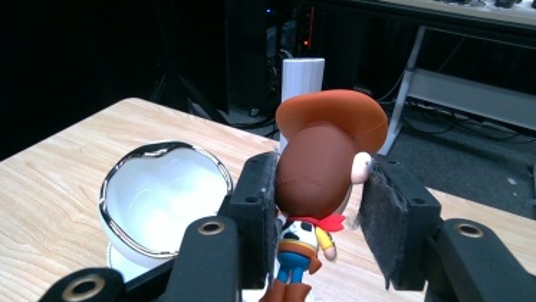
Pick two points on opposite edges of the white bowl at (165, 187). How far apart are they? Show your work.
Physical span ≈ 12.5 cm
Opposite edges: (111, 245), (203, 150)
Span in the image = √((203 - 111)² + (245 - 150)²) = 132 px
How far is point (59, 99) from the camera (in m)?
1.07
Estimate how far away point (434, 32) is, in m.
1.63
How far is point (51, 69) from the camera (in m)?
1.01
